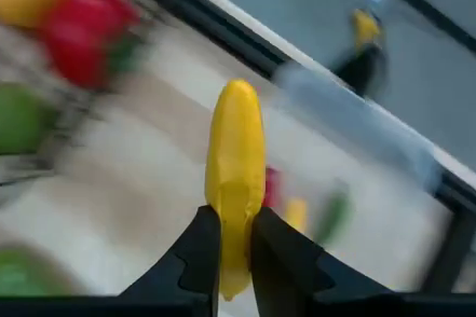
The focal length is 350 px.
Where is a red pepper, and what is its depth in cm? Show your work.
Pixel: (91, 18)
Opposite edges: (48, 17), (111, 47)
Size in the image = √((111 − 48)² + (47 − 17)²) = 70 px
True size ≈ 4.4 cm
Distance = focal length × true size ÷ size in the image = 350 × 4.4 ÷ 70 = 22.0 cm
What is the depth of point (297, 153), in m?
0.301
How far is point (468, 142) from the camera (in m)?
1.430
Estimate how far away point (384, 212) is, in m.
0.306
